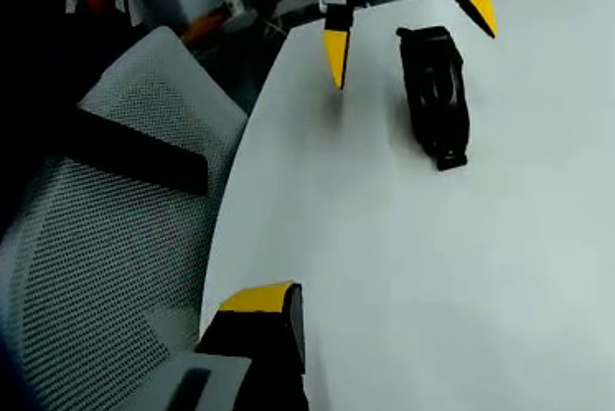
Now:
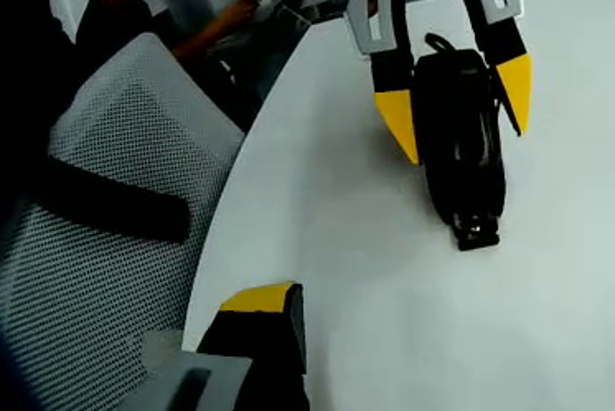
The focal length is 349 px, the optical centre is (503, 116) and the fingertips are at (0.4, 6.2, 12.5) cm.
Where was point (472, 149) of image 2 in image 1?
[444, 90]
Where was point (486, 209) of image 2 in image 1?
[456, 144]
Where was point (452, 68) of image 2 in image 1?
[423, 37]
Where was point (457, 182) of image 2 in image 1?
[434, 118]
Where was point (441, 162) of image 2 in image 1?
[421, 104]
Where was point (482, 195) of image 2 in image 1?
[453, 130]
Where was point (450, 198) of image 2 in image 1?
[432, 136]
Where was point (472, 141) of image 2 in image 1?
[444, 84]
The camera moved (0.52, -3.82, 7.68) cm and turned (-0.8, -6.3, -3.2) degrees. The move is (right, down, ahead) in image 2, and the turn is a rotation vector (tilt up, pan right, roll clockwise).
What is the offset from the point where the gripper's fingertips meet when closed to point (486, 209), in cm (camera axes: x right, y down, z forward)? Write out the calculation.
Match in image 1: (456, 144)
Lens distortion: small
Without the rotation = (456, 144) rotated by (0.8, 6.3, 3.2) degrees = (493, 137)
Parallax in y = 137 − 209 = -72 px
Pixels from centre = 137 − 116 = 21 px
Depth = (focal length × move down − pixels from centre × move ahead) / parallax = (349 × (-3.82) − 21 × 7.68) / (-72) = (-1333.18 − 161.28) / (-72) = -1494.46 / (-72) = 20.8 cm
Right of the camera ≈ -1.0 cm
Down from the camera ≈ 5.7 cm
Offset = (right, down, depth) − fingertips = (-1.0, 5.7, 20.8) − (0.4, 6.2, 12.5) = (-1.4, -0.5, 8.3) cm
Between the fingers? no
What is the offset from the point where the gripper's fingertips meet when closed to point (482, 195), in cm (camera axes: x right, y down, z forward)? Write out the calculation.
Match in image 1: (453, 130)
Lens distortion: small
Without the rotation = (453, 130) rotated by (0.8, 6.3, 3.2) degrees = (491, 123)
Parallax in y = 123 − 195 = -72 px
Pixels from centre = 123 − 116 = 7 px
Depth = (focal length × move down − pixels from centre × move ahead) / parallax = (349 × (-3.82) − 7 × 7.68) / (-72) = (-1333.18 − 53.76) / (-72) = -1386.94 / (-72) = 19.3 cm
Right of the camera = (x − centre x) × depth / focal length = (482 − 503) × 19.3 / 349 = -1.2 cm
Down from the camera = (y − centre y) × depth / focal length = (195 − 116) × 19.3 / 349 = 4.4 cm
Offset = (right, down, depth) − fingertips = (-1.2, 4.4, 19.3) − (0.4, 6.2, 12.5) = (-1.6, -1.8, 6.8) cm
Between the fingers? no
